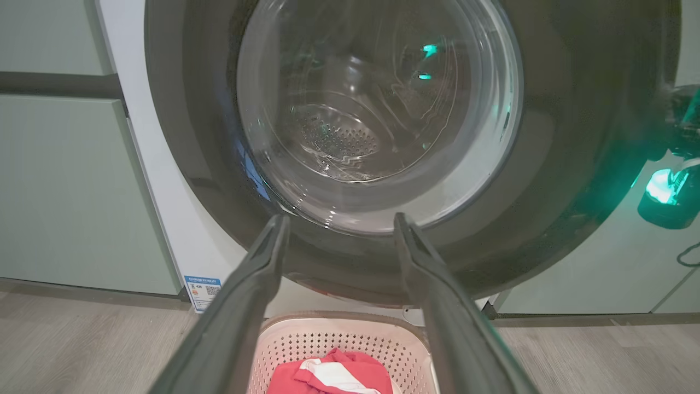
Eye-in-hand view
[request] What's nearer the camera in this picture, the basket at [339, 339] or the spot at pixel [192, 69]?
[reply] the spot at pixel [192, 69]
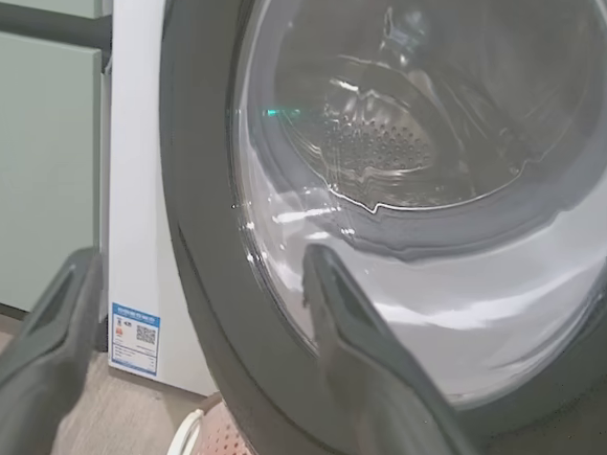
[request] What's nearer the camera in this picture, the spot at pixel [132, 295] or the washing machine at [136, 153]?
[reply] the washing machine at [136, 153]
